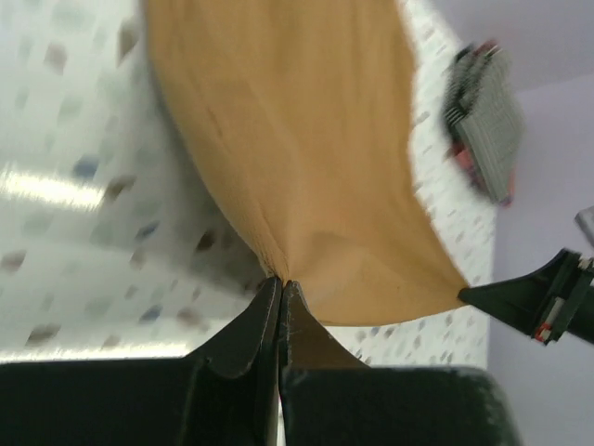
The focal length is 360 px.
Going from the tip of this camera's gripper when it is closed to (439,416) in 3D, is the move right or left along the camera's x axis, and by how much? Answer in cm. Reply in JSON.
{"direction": "right", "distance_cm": 2.0}

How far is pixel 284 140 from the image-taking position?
0.310 m

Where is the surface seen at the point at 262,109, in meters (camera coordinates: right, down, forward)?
(-0.033, -0.095, 0.294)

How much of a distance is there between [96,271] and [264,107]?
0.177 m

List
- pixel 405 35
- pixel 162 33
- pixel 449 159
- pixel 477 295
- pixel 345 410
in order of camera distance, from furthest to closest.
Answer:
pixel 449 159 → pixel 405 35 → pixel 477 295 → pixel 162 33 → pixel 345 410

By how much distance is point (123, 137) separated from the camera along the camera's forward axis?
0.235 m

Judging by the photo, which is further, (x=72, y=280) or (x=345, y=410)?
(x=72, y=280)

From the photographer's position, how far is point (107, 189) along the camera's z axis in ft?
0.747

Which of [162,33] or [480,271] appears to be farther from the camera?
[480,271]

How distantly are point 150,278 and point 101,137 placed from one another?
97 millimetres

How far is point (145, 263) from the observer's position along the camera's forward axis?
0.804 ft

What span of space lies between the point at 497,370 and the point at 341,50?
0.710m

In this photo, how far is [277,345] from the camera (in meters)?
0.084

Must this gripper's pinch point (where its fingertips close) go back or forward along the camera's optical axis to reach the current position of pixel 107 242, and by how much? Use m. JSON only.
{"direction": "forward", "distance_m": 0.080}

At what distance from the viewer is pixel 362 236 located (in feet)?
1.250

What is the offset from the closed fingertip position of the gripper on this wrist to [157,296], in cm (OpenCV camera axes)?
(-9.3, 2.5, 10.3)

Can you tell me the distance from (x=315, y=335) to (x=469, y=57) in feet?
2.164

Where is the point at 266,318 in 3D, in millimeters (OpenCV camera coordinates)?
(-10, 25, 99)

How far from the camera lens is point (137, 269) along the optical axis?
24.1 centimetres

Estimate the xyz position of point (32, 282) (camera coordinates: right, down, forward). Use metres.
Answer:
(-0.151, 0.031, 0.201)

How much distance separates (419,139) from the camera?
521mm

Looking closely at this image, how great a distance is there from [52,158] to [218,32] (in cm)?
15.1

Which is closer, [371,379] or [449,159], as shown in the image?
[371,379]

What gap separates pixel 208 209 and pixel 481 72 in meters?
0.525

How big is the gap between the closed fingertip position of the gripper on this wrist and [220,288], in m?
0.152

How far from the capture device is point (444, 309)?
0.423 metres

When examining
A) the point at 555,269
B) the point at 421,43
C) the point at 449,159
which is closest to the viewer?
the point at 555,269
